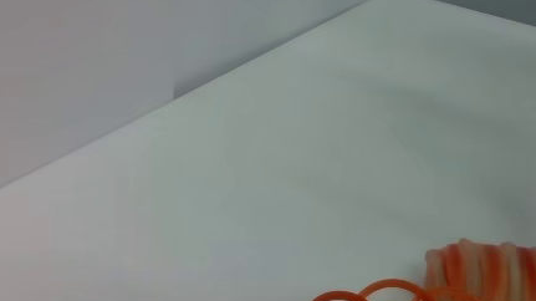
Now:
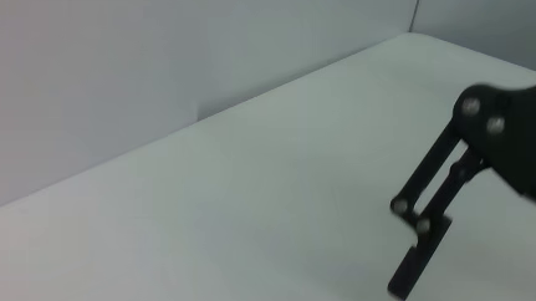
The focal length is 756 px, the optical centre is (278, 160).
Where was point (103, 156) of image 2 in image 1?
[79, 143]
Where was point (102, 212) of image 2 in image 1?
[81, 202]
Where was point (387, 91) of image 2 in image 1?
[370, 54]
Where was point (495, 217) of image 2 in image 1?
[489, 176]
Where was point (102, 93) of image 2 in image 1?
[71, 79]
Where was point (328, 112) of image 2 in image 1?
[311, 81]
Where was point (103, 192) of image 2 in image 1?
[81, 181]
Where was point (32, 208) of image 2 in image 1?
[7, 204]
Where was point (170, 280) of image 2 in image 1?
[156, 269]
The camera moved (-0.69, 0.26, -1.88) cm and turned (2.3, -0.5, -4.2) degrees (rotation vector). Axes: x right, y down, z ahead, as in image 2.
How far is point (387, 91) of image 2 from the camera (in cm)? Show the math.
Same point in image 1: (370, 54)
Lens distortion: small
With the camera's turn undone = (370, 54) rotated by (-2.3, 0.5, 4.2) degrees = (383, 92)
Shift in x = 383 - 387 = -4 px, too small to triangulate
Depth ≈ 71.6 cm
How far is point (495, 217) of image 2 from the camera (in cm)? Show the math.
Same point in image 1: (489, 176)
Lens distortion: small
With the camera's turn undone = (489, 176) rotated by (-2.3, 0.5, 4.2) degrees = (494, 222)
Shift in y = 222 - 217 = 5 px, too small to triangulate
Depth ≈ 53.7 cm
